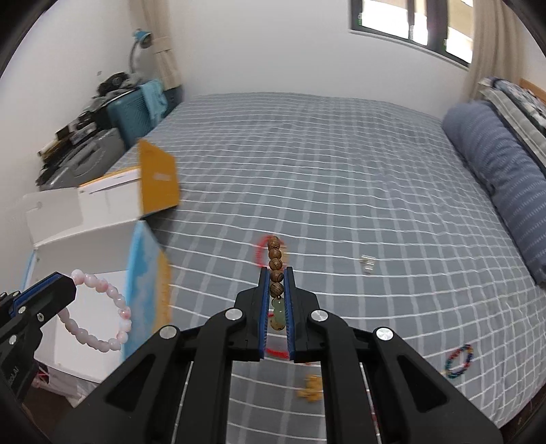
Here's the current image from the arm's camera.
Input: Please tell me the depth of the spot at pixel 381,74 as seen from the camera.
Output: Roughly 777 millimeters.
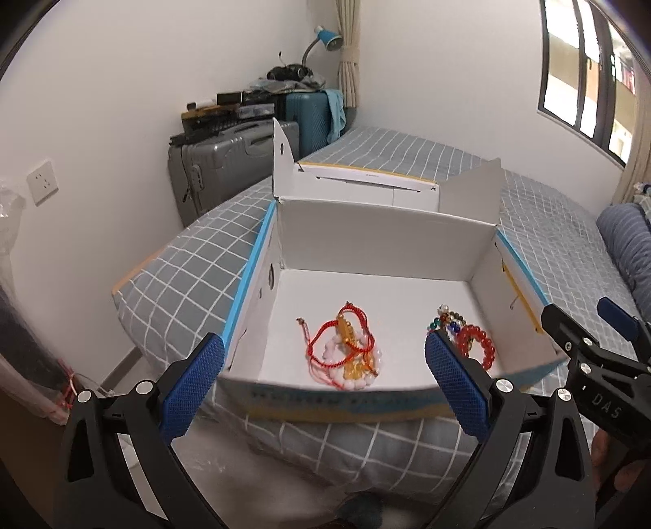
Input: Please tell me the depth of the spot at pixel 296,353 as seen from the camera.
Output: Roughly 278 millimeters.
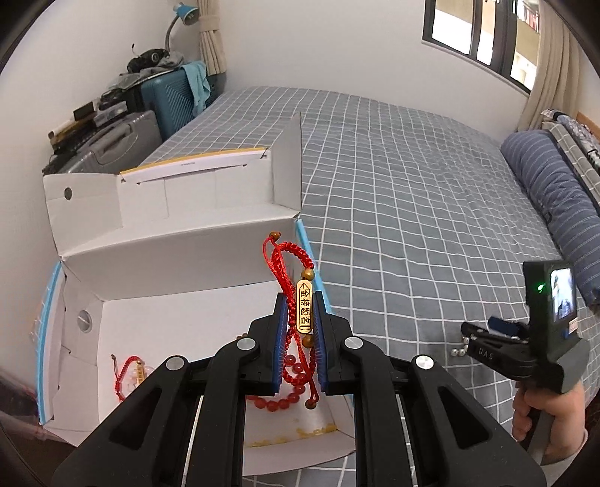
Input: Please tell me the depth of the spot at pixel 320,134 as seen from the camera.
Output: Roughly 709 millimeters.
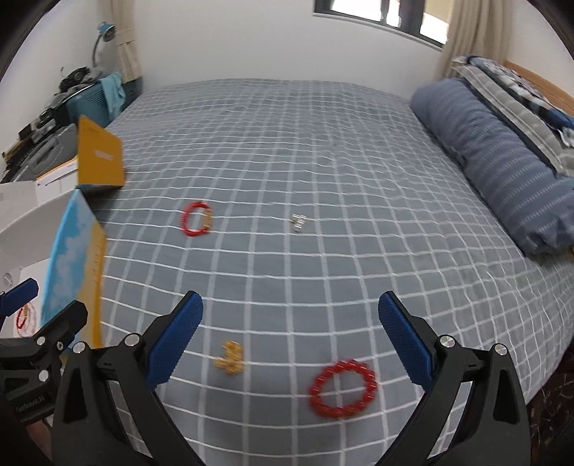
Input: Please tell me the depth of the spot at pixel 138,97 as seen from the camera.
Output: Roughly 823 millimeters.
